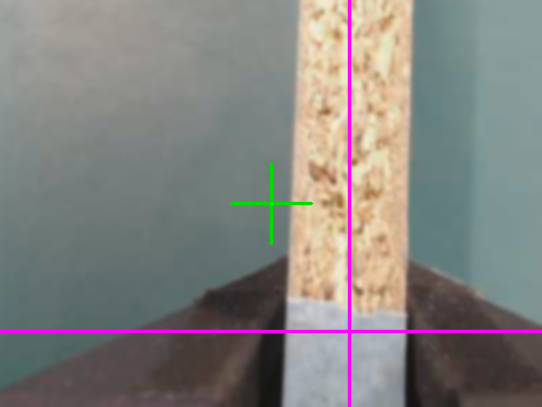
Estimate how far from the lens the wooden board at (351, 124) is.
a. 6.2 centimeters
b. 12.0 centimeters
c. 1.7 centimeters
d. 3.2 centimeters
b
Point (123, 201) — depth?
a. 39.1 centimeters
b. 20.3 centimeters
b
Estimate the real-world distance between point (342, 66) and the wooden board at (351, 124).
0.8 centimeters
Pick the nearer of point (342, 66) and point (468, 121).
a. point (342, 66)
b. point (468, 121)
a
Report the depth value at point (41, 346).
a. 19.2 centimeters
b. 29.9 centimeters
a
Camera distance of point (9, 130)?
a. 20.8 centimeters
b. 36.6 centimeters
a
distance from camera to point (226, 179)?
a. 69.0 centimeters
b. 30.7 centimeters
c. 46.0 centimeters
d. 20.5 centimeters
d
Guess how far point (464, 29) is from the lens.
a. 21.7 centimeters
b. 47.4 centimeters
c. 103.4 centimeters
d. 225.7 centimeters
a
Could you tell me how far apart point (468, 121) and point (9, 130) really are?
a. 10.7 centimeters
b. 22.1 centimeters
a
